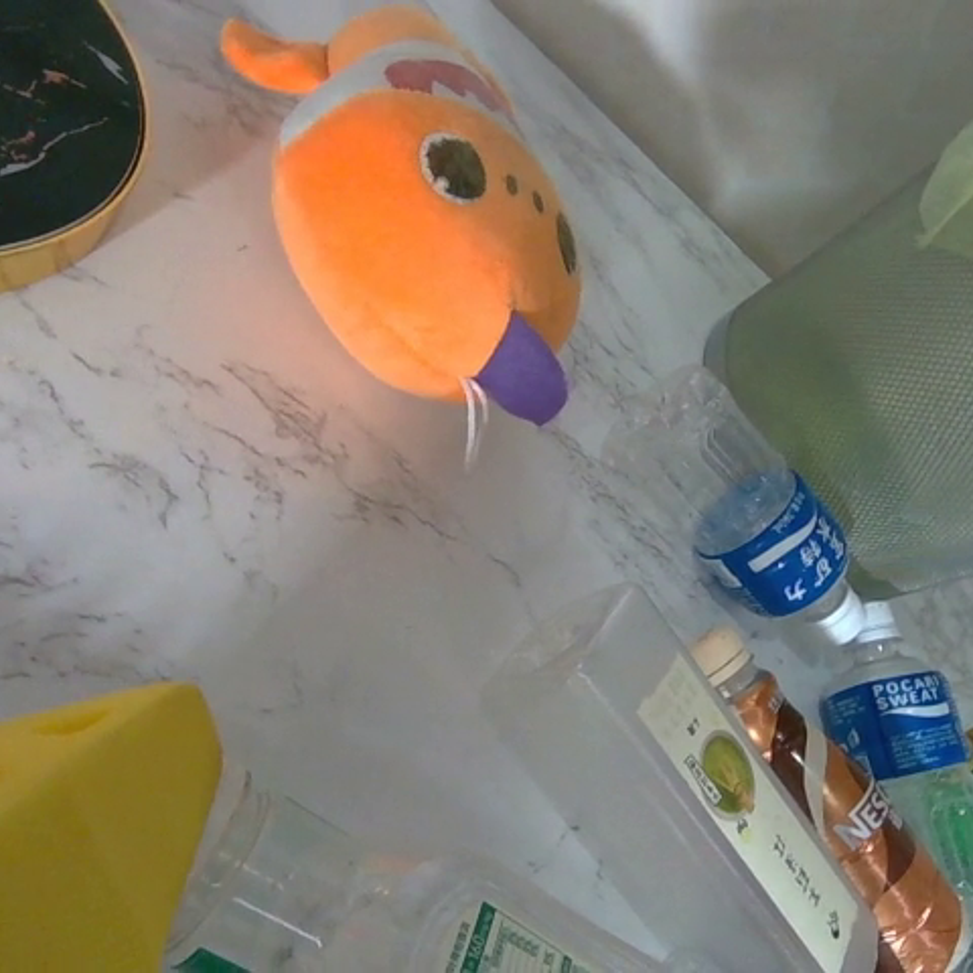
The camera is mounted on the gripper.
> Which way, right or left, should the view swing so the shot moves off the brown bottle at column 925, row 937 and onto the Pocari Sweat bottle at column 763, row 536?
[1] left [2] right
1
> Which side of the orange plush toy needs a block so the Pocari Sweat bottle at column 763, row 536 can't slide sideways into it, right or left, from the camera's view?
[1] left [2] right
2
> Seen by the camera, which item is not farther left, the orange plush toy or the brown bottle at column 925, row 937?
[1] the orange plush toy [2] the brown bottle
2
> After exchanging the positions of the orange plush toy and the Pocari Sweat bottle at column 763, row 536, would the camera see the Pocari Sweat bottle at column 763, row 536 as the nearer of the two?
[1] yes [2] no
1
